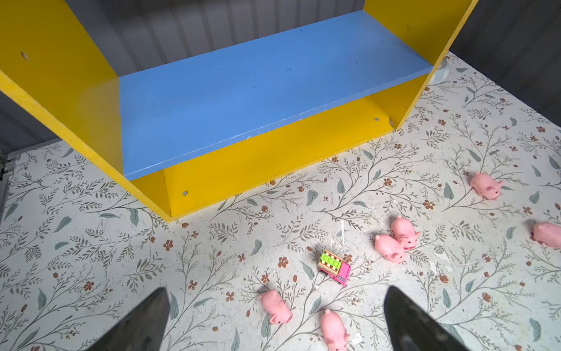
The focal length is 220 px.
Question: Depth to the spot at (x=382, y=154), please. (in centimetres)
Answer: It's about 45.2 centimetres away.

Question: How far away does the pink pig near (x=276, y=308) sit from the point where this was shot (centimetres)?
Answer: It's roughly 29.3 centimetres from the lens.

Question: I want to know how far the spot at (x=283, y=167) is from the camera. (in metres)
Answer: Close to 0.429 metres.

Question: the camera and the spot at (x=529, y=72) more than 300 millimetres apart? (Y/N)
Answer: Y

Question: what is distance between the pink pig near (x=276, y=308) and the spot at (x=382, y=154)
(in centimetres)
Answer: Around 33.9 centimetres.

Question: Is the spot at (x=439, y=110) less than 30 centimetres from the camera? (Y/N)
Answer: N

